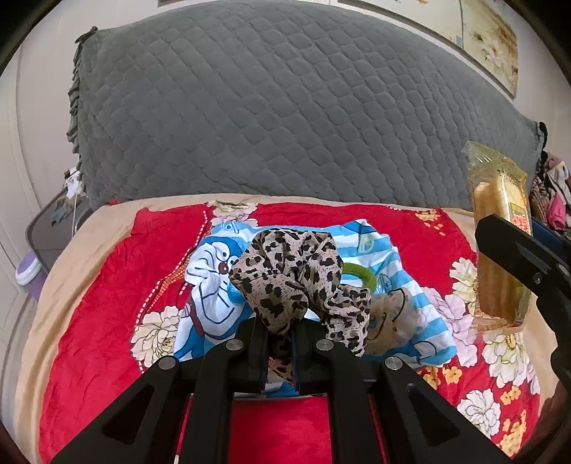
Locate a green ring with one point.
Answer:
[359,275]

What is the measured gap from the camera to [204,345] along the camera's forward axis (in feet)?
0.781

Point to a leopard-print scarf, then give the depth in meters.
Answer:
[296, 281], 0.102 meters

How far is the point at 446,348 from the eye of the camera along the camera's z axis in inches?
7.46

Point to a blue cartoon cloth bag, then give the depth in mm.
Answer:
(214, 296), 290 mm

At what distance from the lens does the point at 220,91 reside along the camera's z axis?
415 millimetres

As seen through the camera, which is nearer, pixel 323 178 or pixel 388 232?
pixel 388 232

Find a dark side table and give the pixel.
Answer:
(53, 229)

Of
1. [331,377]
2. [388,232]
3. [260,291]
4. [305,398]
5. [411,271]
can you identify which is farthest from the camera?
[388,232]

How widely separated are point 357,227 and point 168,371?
35.2cm

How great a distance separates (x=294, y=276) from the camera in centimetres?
11.1

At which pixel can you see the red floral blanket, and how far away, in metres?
(107, 321), 0.237 metres

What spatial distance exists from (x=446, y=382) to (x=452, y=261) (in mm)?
263

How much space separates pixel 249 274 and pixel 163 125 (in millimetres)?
535

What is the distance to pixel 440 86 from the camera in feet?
1.333

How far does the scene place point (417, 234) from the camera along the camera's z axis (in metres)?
0.421

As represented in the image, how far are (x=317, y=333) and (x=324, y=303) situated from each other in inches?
0.57

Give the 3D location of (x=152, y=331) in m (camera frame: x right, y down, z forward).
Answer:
(-0.176, 0.117, 0.244)

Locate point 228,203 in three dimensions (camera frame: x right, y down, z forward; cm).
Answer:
(-12.1, -9.2, 47.9)

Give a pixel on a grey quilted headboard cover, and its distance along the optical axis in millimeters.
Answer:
(286, 107), 454 millimeters

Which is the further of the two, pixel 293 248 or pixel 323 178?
pixel 323 178

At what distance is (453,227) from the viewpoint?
1.443 feet

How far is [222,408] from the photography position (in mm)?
49
